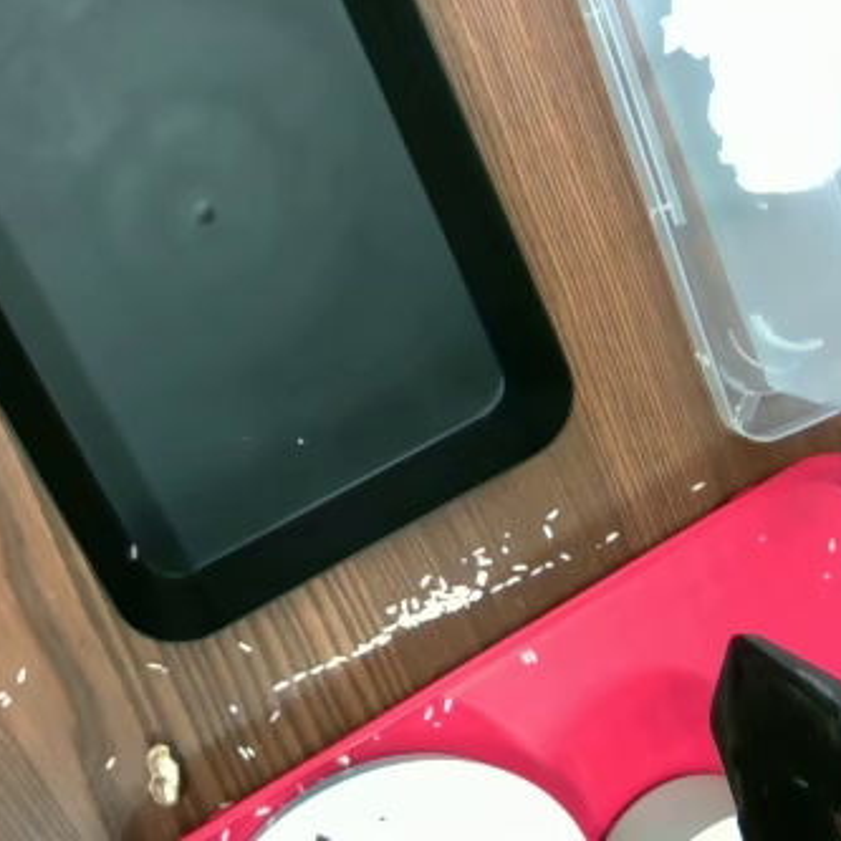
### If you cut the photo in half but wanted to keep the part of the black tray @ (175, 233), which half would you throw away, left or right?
right

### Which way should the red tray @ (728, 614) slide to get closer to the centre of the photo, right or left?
left

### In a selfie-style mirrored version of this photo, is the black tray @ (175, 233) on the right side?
yes

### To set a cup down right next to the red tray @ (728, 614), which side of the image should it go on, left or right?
right

